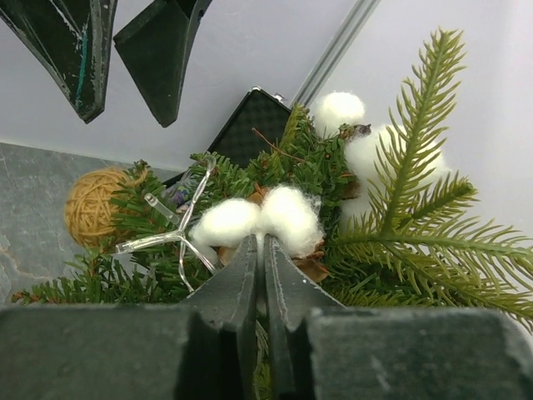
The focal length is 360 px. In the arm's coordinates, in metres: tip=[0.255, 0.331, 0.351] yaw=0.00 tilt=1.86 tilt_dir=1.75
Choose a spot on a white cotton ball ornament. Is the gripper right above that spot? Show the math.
White cotton ball ornament: at (289, 216)
Where the gripper would land: (261, 242)
Offset right in the picture ≈ 0.003 m
Offset up in the picture ≈ 0.000 m
Picture right, in the arm's axes = (cos(yaw), sin(yaw)) = (cos(0.00), sin(0.00)) = (1.000, 0.000)
Picture up, in the arm's axes = (-sin(yaw), cos(yaw)) = (0.000, 1.000)
Move = offset right × picture right + offset up × picture up = 0.003 × (1.000, 0.000) + 0.000 × (0.000, 1.000) = (0.003, 0.000) m
New position = tip + move = (0.255, 0.331) + (0.003, 0.000) = (0.258, 0.331) m
Distance to move = √(0.003² + 0.000²) = 0.003 m
Lined up (within 0.02 m)? 0.003 < 0.02, so yes
